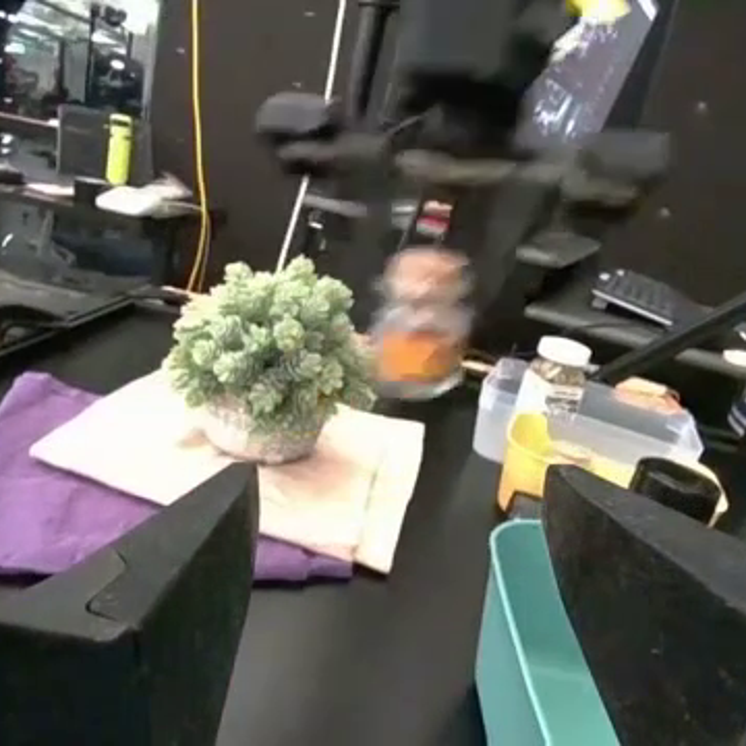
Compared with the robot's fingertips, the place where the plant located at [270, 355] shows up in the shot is higher.
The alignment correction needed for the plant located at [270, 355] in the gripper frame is 4.5 cm to the left and 7.8 cm down.
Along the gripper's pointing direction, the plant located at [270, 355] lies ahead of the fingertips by 31.8 cm.
